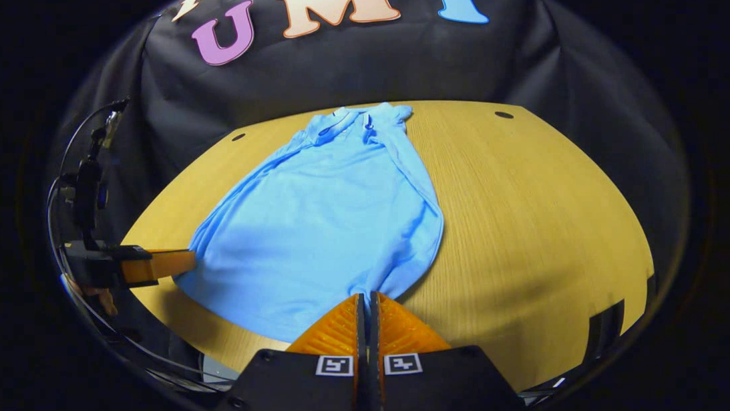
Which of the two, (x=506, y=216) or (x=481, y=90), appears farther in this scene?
(x=481, y=90)

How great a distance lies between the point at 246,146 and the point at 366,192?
43.3 centimetres

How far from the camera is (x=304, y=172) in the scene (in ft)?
1.097

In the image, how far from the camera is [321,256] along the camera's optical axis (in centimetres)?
21.4

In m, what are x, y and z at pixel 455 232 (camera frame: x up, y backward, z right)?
(-0.032, -0.206, 0.094)

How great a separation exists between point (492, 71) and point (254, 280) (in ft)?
2.747

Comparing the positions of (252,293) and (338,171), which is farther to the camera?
(338,171)

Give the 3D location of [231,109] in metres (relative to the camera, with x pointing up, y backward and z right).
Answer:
(0.416, -0.621, -0.513)

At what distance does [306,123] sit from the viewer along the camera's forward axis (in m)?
0.548

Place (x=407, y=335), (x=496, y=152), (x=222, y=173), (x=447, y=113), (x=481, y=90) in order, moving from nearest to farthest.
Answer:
(x=407, y=335) < (x=496, y=152) < (x=222, y=173) < (x=447, y=113) < (x=481, y=90)

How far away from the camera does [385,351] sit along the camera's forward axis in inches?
2.96

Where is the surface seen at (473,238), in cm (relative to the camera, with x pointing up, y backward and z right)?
(-3.9, -19.6, 11.1)

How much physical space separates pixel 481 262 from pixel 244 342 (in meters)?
0.246

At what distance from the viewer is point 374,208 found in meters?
0.255

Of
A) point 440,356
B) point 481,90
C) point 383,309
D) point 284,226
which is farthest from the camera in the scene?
point 481,90

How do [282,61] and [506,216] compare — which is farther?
[282,61]

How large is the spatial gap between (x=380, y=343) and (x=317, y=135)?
440 mm

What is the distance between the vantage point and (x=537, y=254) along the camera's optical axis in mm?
162

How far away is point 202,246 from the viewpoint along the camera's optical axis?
22.9 centimetres

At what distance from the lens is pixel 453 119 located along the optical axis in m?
0.432

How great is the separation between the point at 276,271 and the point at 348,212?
0.376 feet

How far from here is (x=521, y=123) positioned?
0.393 metres

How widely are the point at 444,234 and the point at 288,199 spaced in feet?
0.692
